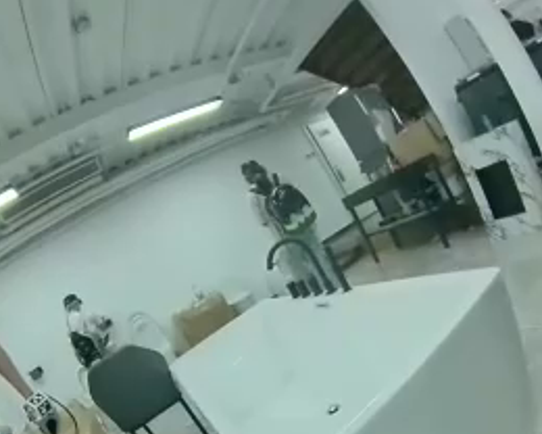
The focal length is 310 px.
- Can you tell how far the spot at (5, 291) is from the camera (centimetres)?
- Around 309.9 centimetres
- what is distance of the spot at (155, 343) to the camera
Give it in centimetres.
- Around 356.4 centimetres
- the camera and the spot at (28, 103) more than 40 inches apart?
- Yep
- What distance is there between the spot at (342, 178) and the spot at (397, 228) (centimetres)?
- Around 214.7 centimetres
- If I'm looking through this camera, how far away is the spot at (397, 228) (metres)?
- Around 3.610 metres
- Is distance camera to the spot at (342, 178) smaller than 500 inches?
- Yep
